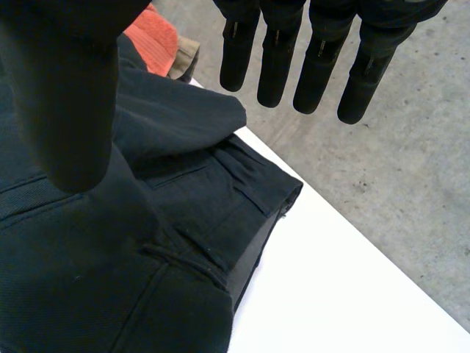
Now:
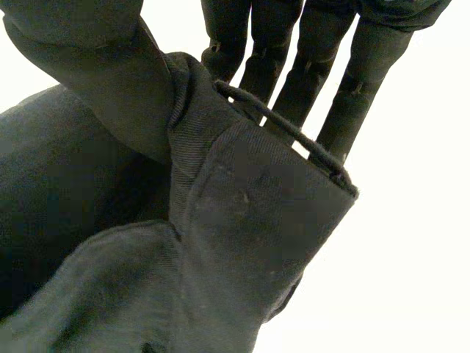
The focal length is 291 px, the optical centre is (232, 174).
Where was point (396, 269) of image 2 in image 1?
[444, 214]
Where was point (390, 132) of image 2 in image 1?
out of view
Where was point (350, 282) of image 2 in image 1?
[385, 214]
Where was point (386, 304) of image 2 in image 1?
[417, 246]
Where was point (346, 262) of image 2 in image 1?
[387, 194]
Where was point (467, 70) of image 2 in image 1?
out of view
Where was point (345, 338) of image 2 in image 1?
[363, 258]
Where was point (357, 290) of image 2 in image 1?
[389, 225]
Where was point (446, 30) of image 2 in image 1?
out of view
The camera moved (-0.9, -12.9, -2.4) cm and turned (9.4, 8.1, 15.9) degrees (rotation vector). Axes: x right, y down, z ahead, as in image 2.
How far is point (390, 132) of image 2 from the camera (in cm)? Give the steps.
Same point in image 1: out of view, so can't triangulate
Depth ≈ 57.2 cm
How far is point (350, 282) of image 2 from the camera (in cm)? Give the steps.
Same point in image 1: (385, 214)
Lens distortion: small
With the camera's turn undone = (385, 214) rotated by (-9.4, -8.1, -15.9) degrees = (350, 222)
Disparity in y = 222 - 282 = -60 px
Pixels from centre = 222 - 174 = 48 px
Depth = (focal length × move down - pixels from centre × move ahead) / disparity = (291 × (-12.9) - 48 × (-2.4)) / (-60) = (-3753.9 - (-115.2)) / (-60) = -3638.7 / (-60) = 60.6 cm
